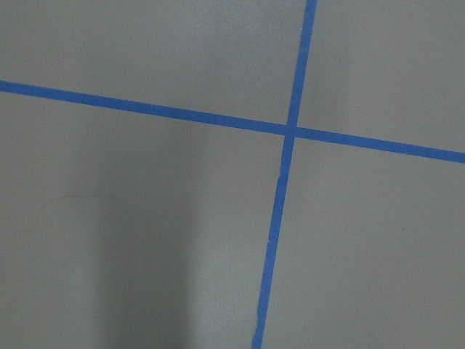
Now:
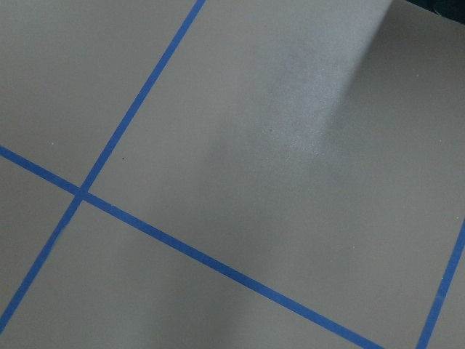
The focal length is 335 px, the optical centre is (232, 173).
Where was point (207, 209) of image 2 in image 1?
[24, 39]
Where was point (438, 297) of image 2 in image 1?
[302, 50]
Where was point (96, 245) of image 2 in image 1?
out of view
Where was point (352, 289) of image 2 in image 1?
[208, 72]
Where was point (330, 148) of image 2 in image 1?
out of view
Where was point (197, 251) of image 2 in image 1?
[29, 88]
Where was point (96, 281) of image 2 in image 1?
out of view
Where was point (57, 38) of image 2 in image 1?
out of view
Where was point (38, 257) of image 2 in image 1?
out of view
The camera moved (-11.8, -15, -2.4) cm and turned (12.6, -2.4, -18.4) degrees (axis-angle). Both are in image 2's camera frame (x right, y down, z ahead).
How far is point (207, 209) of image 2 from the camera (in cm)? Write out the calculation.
Match in image 1: (24, 39)
Lens distortion: small
Corrected for the turn = (24, 39) rotated by (-12.6, 2.4, 18.4) degrees = (94, 70)
Parallax in y = 70 − 209 = -139 px
Pixels from centre = 70 − 173 = -103 px
Depth = (focal length × move down − pixels from centre × move ahead) / parallax = (335 × (-15) − (-103) × (-2.4)) / (-139) = (-5025 − 247.2) / (-139) = -5272.2 / (-139) = 37.9 cm
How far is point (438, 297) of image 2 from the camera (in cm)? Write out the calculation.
Match in image 1: (302, 50)
Lens distortion: small
Corrected for the turn = (302, 50) rotated by (-12.6, 2.4, 18.4) degrees = (336, 155)
Parallax in y = 155 − 297 = -142 px
Pixels from centre = 155 − 173 = -18 px
Depth = (focal length × move down − pixels from centre × move ahead) / parallax = (335 × (-15) − (-18) × (-2.4)) / (-142) = (-5025 − 43.2) / (-142) = -5068.2 / (-142) = 35.7 cm
